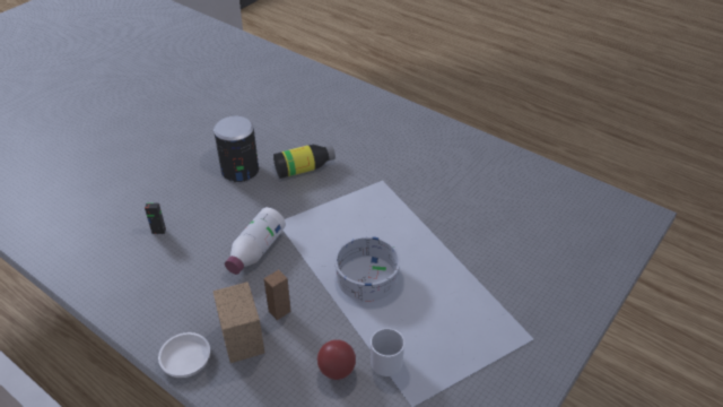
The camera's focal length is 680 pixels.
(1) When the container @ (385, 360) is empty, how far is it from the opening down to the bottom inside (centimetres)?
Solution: 4.8
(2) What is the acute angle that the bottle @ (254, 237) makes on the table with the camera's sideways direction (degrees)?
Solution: 64
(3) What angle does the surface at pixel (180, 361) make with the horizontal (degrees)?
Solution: 0
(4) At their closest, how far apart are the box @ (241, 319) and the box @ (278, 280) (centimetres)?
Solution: 2.4
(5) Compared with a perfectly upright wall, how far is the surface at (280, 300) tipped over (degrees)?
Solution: 1
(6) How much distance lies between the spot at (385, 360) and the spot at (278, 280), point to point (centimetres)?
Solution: 20.0
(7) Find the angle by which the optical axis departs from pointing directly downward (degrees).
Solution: 47
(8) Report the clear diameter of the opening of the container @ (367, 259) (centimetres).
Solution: 10.0
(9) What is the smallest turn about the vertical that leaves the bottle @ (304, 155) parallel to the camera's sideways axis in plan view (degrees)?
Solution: 23
